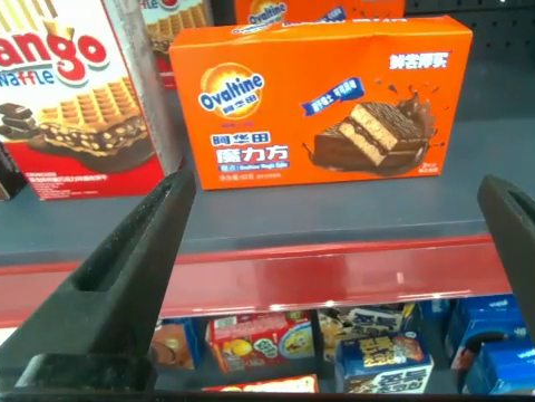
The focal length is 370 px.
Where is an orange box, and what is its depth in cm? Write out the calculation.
Position in the image: (319, 101)
Edge pixels: (182, 109), (458, 95)
Apparent size = √((458 - 182)² + (109 - 95)²) = 276 px
Actual size ≈ 15.9 cm
Distance from the camera = focal length · actual size / apparent size = 370 · 15.9 / 276 = 21.3 cm
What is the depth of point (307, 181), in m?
0.25
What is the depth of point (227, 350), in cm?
49.7
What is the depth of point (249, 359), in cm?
51.3
